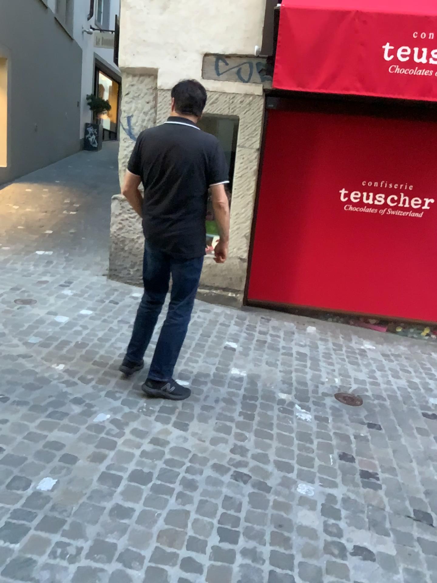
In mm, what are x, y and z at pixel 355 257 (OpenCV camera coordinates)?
(1310, -264, 4656)

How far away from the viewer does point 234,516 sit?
1.91 meters

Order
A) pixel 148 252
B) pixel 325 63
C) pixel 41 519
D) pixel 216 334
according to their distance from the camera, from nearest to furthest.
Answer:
1. pixel 41 519
2. pixel 148 252
3. pixel 325 63
4. pixel 216 334

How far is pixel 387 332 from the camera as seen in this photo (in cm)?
464

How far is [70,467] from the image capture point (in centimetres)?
204

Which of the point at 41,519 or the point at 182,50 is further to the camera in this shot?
the point at 182,50

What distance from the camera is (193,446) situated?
2357 millimetres

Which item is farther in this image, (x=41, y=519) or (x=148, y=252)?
(x=148, y=252)

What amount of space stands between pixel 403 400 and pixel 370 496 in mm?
1215

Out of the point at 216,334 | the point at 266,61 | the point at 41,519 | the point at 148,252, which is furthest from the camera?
the point at 266,61

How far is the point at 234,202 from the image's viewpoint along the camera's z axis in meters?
4.58

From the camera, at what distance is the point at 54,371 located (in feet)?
9.53

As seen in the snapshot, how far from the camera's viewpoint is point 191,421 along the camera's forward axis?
8.49ft

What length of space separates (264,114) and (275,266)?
141 centimetres

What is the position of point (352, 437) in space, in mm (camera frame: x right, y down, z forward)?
(751, 845, 2715)

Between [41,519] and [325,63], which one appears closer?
[41,519]

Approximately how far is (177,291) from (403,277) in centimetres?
273

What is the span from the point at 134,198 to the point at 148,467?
4.63 feet

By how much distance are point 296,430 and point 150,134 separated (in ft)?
5.79

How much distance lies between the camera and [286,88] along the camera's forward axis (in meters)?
3.53

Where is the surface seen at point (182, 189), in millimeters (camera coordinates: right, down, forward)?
(-182, -492, 2502)

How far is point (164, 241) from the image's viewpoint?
263 centimetres

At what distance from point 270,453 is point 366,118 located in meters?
3.20
